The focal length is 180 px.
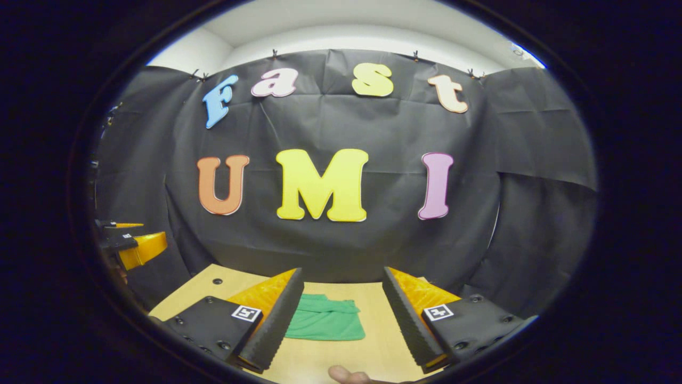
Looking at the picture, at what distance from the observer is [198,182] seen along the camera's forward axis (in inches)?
23.50

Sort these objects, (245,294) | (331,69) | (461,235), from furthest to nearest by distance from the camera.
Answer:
(461,235) → (331,69) → (245,294)

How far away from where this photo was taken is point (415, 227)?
2.139 feet

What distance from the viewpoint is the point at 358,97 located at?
1.939 ft

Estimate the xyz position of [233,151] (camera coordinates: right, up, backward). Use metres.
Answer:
(-0.465, 0.220, -0.600)

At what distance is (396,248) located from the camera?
0.670 meters

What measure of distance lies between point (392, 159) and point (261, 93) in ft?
2.215

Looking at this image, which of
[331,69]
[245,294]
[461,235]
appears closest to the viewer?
[245,294]

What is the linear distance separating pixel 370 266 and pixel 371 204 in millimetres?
317

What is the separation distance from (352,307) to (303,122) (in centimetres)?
84.2

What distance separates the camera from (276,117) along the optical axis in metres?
0.591

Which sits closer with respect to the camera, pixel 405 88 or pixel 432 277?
pixel 405 88

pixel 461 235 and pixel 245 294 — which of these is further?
pixel 461 235

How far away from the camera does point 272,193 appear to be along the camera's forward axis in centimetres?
63.3

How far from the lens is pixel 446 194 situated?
626 millimetres

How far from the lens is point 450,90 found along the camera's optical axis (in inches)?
21.59

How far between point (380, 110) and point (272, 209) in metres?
0.628

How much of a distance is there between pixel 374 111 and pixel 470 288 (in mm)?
1187

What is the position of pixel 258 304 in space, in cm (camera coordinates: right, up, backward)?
(-5.1, -7.4, -7.5)

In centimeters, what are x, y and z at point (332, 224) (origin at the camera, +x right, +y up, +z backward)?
(-3.6, -12.1, -65.0)

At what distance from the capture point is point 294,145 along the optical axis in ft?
2.008

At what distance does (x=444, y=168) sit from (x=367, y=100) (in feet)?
1.470
